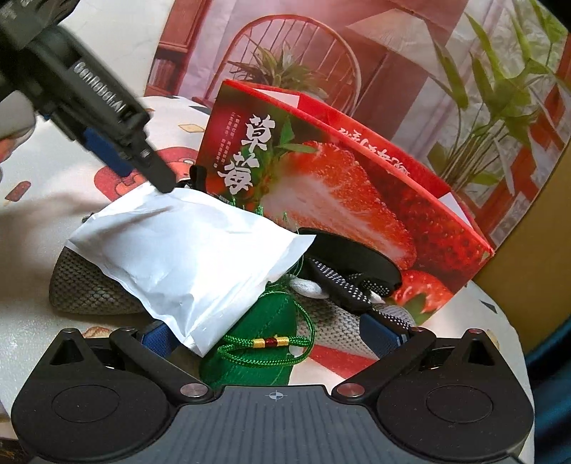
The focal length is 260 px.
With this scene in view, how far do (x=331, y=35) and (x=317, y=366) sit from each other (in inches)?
26.81

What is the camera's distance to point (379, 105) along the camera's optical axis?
1.710 feet

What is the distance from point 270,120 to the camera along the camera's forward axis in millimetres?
222

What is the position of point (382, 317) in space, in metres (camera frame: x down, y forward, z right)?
(0.030, 0.110, 0.048)

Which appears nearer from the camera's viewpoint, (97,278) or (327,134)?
(97,278)

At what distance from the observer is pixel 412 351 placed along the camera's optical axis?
7.1 cm

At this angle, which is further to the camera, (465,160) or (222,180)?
(465,160)

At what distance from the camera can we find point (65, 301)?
0.122 m

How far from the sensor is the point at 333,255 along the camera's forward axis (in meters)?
0.191

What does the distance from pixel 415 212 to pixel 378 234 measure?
0.130 feet

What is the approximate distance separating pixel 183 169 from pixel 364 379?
299 millimetres

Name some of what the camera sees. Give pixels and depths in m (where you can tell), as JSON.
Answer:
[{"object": "green drawstring bag", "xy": [257, 343]}, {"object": "dotted black glove", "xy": [343, 282]}, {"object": "strawberry box", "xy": [339, 186], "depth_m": 0.222}]

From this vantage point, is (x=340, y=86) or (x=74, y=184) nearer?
(x=74, y=184)

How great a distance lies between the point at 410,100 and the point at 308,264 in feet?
1.786

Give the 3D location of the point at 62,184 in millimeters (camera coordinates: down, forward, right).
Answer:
(-65, 198, -207)

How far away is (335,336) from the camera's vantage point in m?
0.179

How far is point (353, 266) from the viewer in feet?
0.632

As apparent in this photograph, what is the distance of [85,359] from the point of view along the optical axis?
59 millimetres
